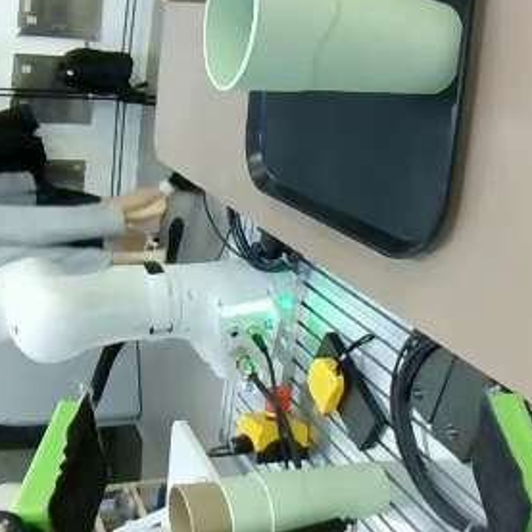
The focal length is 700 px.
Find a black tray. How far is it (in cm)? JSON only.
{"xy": [363, 162], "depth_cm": 56.6}
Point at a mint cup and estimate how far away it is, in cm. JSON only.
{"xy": [290, 24], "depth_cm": 38.1}
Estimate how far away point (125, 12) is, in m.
4.179
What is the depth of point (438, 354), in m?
0.687
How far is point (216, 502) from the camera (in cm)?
68.9
